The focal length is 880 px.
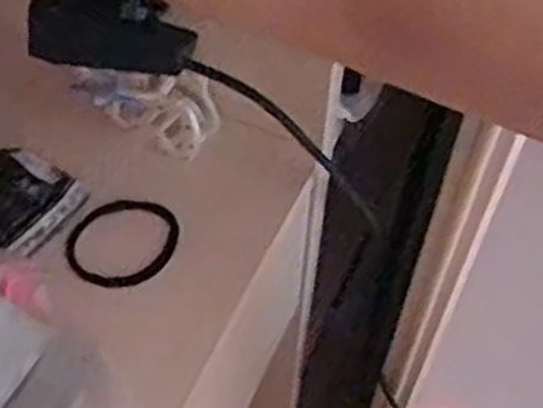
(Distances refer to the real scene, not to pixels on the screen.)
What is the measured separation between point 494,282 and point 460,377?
3.54 inches

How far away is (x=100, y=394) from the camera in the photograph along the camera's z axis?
1.265 ft

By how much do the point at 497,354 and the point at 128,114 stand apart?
36.7cm

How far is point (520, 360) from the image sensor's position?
0.68 metres

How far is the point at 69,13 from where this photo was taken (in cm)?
38.8

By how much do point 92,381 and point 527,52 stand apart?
9.00 inches

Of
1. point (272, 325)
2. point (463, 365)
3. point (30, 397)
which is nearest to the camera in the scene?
point (30, 397)

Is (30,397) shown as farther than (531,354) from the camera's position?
No

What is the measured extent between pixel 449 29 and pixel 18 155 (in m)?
0.26

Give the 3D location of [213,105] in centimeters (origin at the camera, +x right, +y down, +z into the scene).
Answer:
(-3.1, -5.2, 47.0)

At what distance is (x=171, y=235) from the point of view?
45.3 cm

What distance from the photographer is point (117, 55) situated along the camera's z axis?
1.282 ft

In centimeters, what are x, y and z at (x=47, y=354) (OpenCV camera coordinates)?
(-9.7, 6.5, 38.3)

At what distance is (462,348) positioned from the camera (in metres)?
0.69

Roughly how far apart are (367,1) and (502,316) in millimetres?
417

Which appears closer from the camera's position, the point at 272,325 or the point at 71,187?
the point at 71,187

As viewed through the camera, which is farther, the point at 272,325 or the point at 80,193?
the point at 272,325

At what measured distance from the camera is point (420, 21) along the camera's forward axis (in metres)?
0.31

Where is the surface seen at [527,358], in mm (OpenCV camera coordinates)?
(200, 121, 679)

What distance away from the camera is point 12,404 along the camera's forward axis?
0.36 metres

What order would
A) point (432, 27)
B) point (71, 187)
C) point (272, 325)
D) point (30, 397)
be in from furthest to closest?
point (272, 325)
point (71, 187)
point (30, 397)
point (432, 27)

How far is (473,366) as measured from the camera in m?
0.69
